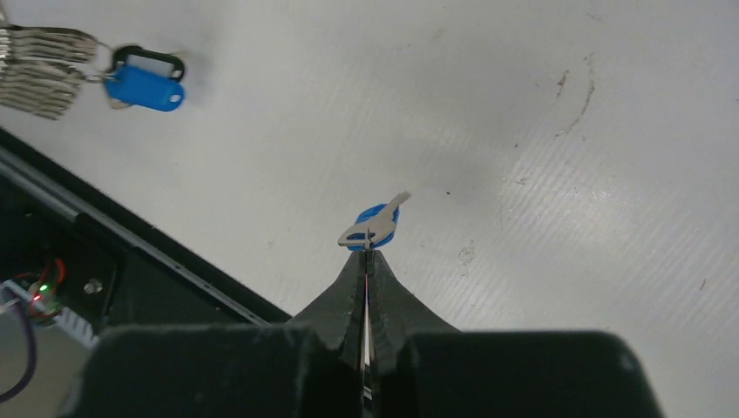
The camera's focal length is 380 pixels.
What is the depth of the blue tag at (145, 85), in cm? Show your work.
Actual size: about 2.0 cm
Opposite edges: (139, 104), (150, 72)
Apparent size = sqrt((150 - 139)^2 + (104 - 72)^2) = 34 px
Depth = focal length * actual size / apparent size = 380 * 2.0 / 34 = 22.4 cm
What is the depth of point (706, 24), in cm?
19.4
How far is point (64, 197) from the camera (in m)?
0.346
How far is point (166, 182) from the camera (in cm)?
30.6
